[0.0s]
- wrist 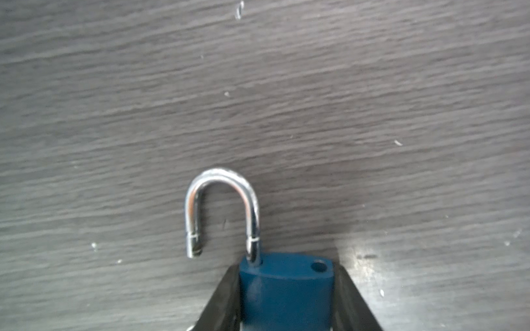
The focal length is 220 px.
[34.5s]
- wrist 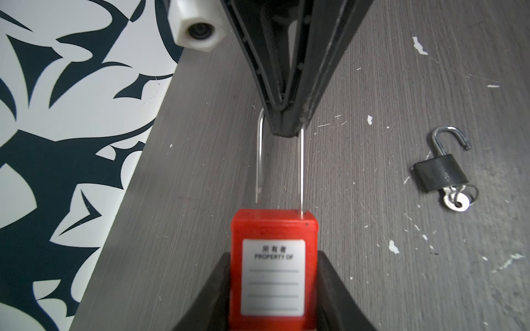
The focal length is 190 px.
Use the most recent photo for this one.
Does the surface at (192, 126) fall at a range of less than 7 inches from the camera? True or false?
false
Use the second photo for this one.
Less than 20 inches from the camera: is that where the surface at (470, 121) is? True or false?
true
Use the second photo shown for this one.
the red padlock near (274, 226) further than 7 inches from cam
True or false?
false
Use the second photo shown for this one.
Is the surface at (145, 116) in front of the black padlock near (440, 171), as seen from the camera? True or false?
false
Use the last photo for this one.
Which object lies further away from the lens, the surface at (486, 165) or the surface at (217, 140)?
the surface at (217, 140)
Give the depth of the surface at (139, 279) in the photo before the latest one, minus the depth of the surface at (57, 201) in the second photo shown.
-10.1 inches
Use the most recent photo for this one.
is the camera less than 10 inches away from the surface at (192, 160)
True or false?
false
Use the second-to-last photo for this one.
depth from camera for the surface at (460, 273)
3.5 inches
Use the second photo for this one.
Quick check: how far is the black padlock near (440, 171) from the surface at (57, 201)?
24.3 inches
